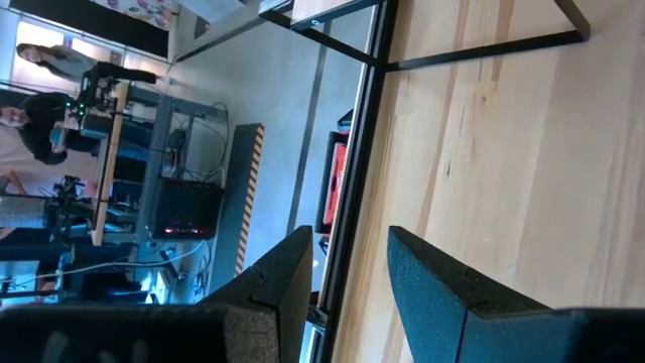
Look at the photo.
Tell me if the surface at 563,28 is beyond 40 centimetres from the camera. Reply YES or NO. NO
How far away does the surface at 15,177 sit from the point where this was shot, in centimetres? 277.0 centimetres
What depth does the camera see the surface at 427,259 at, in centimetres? 7.9 centimetres
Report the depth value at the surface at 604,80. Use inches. 9.4 inches
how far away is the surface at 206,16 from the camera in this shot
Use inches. 144.6 inches
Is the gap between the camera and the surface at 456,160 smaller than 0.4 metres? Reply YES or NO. YES
